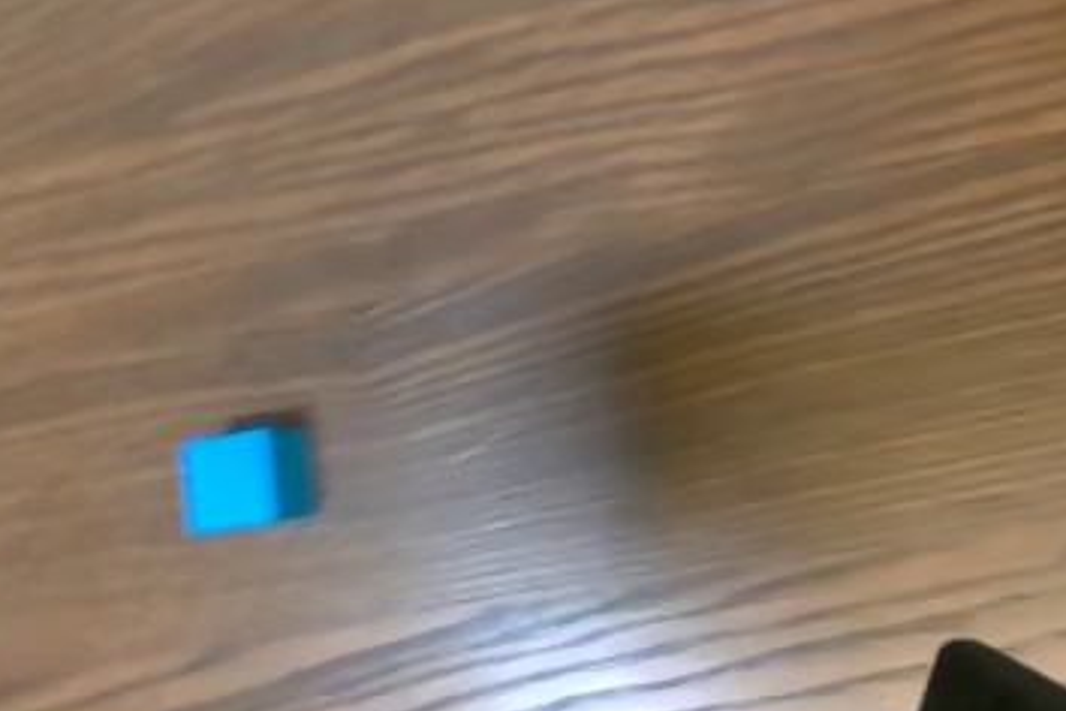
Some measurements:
**I'm wondering whether the blue cube is less wide than 2 inches.**
Yep

**What distance is the blue cube from the camera at?**
10.4 inches

